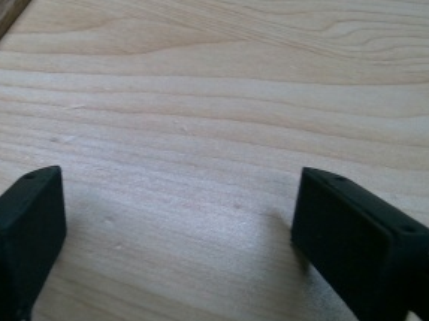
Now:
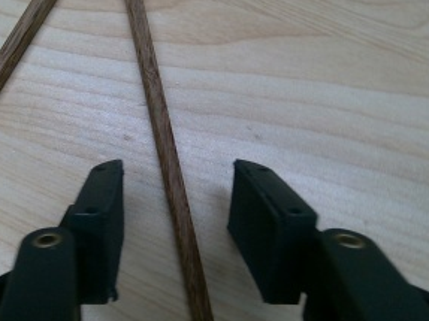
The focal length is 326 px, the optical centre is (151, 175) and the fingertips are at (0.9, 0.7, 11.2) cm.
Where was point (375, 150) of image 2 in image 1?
[299, 133]
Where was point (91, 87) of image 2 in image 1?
[21, 96]
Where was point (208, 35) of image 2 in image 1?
[134, 46]
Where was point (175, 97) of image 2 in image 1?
[102, 100]
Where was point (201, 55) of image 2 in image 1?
[127, 63]
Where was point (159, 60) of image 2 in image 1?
[87, 69]
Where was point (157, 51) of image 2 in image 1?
[86, 62]
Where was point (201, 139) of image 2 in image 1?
[127, 136]
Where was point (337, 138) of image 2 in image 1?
[261, 125]
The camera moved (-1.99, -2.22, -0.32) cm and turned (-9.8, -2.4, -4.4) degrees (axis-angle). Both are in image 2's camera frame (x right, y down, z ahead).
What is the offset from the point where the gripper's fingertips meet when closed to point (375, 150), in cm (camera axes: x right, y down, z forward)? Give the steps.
Same point in image 1: (299, 133)
Lens distortion: small
Without the rotation = (299, 133) rotated by (9.8, 2.4, 4.4) degrees = (327, 86)
Parallax in y = 86 - 150 = -64 px
Pixels from centre = 86 - 175 = -89 px
Depth = (focal length * move down - pixels from centre * move ahead) / parallax = (326 * (-2.22) - (-89) * (-0.32)) / (-64) = (-723.72 - 28.48) / (-64) = -752.2 / (-64) = 11.8 cm
Right of the camera = (x - centre x) * depth / focal length = (375 - 151) * 11.8 / 326 = 8.1 cm
Down from the camera = (y - centre y) * depth / focal length = (150 - 175) * 11.8 / 326 = -0.9 cm
Offset = (right, down, depth) - fingertips = (8.1, -0.9, 11.8) - (0.9, 0.7, 11.2) = (7.2, -1.6, 0.6) cm
If I closed now, would that point be between the fingertips? no
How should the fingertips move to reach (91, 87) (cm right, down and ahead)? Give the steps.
Same point in image 1: (21, 96)
Lens distortion: small
Without the rotation = (21, 96) rotated by (9.8, 2.4, 4.4) degrees = (38, 26)
Parallax in y = 26 - 87 = -61 px
Pixels from centre = 26 - 175 = -149 px
Depth = (focal length * move down - pixels from centre * move ahead) / parallax = (326 * (-2.22) - (-149) * (-0.32)) / (-61) = (-723.72 - 47.68) / (-61) = -771.4 / (-61) = 12.6 cm
Right of the camera = (x - centre x) * depth / focal length = (91 - 151) * 12.6 / 326 = -2.3 cm
Down from the camera = (y - centre y) * depth / focal length = (87 - 175) * 12.6 / 326 = -3.4 cm
Offset = (right, down, depth) - fingertips = (-2.3, -3.4, 12.6) - (0.9, 0.7, 11.2) = (-3.2, -4.1, 1.4) cm
If I closed now, would that point be between the fingertips? no
